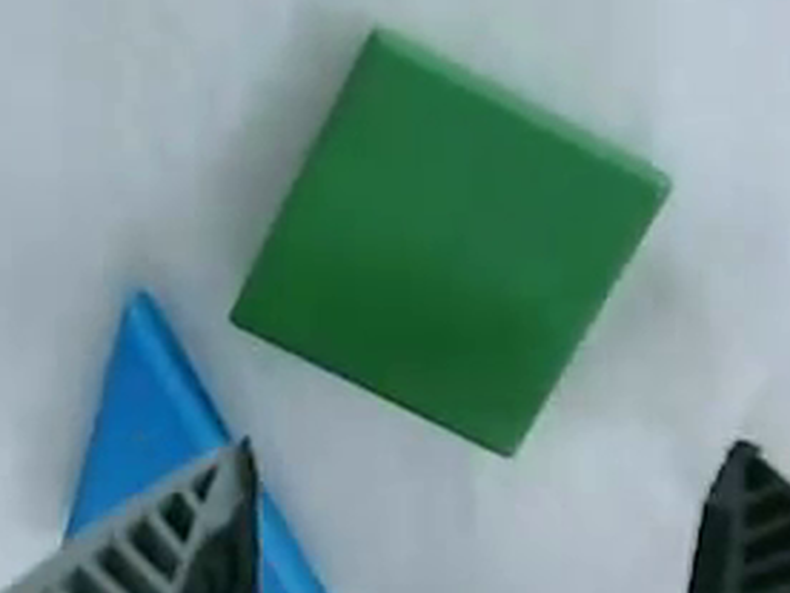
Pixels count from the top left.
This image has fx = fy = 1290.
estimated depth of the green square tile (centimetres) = 13.8
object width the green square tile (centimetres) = 3.6
